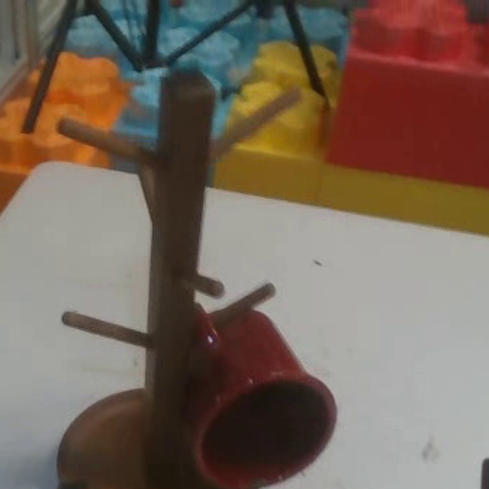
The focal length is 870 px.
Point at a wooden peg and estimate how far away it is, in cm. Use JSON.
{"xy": [74, 319], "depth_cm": 54.0}
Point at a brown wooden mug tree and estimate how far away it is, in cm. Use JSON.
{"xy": [126, 446], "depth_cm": 65.7}
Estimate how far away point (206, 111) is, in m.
0.455
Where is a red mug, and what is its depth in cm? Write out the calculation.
Pixel: (261, 417)
Opposite edges: (261, 314), (261, 485)
Apparent span = 485 − 314 = 171 px
Physical span ≈ 12.0 cm
Distance = focal length × physical span ÷ apparent span = 870 × 12.0 ÷ 171 = 61.1 cm
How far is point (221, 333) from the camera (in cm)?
58.9
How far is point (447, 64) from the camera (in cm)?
108.7
